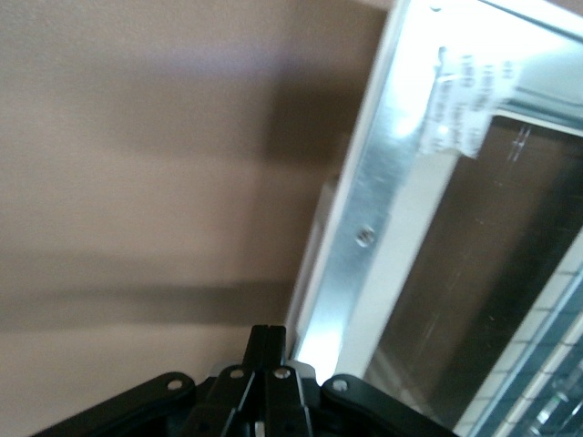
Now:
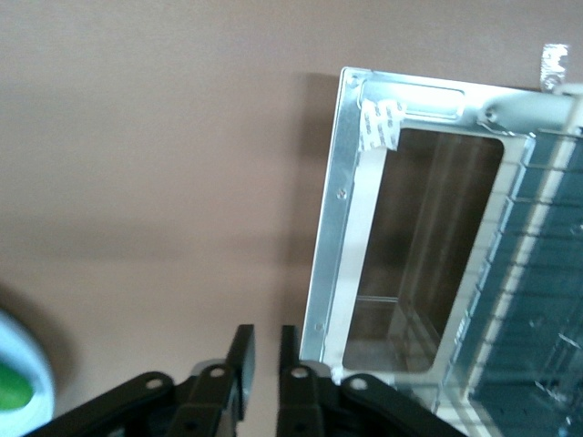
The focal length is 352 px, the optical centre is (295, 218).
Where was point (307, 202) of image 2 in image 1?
[281, 227]
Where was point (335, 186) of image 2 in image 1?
[356, 220]
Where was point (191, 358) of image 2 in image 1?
out of view
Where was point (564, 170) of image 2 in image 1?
out of view
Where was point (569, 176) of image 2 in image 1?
out of view
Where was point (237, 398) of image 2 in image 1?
on the gripper
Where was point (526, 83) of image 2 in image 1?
out of view
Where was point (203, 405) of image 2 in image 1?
on the gripper
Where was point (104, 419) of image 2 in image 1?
on the gripper
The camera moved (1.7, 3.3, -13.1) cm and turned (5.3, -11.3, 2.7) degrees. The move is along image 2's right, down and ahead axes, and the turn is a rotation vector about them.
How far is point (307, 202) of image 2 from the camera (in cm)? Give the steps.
Match in image 1: (281, 227)
Lens distortion: small
Corrected for the turn = (281, 227) rotated by (-5.3, 11.3, -2.7) degrees = (352, 259)
Parallax in y = 259 - 202 = 57 px
Pixels from centre = 259 - 218 = 41 px
Depth = (focal length * move down - pixels from centre * move ahead) / parallax = (352 * 3.3 - 41 * (-13.1)) / 57 = (1161.6 - (-537.1)) / 57 = 1698.7 / 57 = 29.8 cm
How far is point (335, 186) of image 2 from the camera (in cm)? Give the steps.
Match in image 1: (356, 220)
Lens distortion: small
Corrected for the turn = (356, 220) rotated by (-5.3, 11.3, -2.7) degrees = (432, 249)
Parallax in x = 432 - 335 = 97 px
Pixels from centre = 432 - 295 = 137 px
Depth = (focal length * move right - pixels from centre * move ahead) / parallax = (352 * 1.7 - 137 * (-13.1)) / 97 = (598.4 - (-1794.7)) / 97 = 2393.1 / 97 = 24.7 cm
